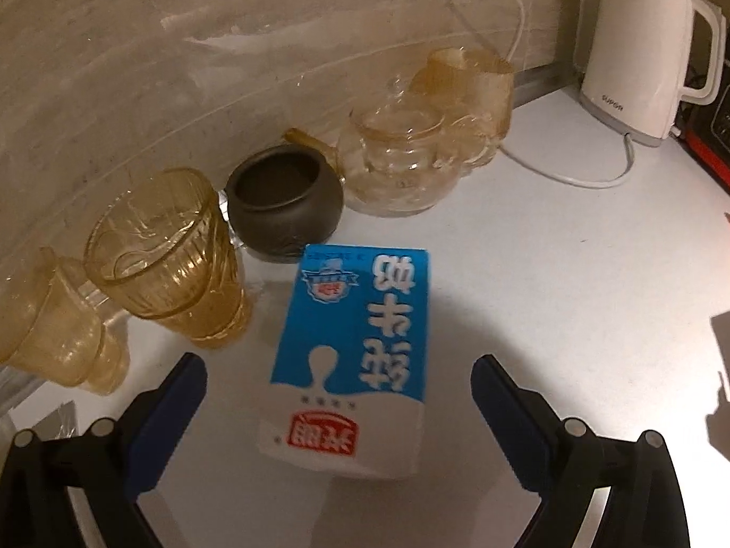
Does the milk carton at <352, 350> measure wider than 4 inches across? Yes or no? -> no
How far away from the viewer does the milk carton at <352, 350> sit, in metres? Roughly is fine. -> 0.13
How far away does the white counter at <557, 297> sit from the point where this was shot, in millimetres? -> 174
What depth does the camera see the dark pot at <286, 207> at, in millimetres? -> 175
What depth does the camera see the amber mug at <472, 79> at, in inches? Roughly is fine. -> 8
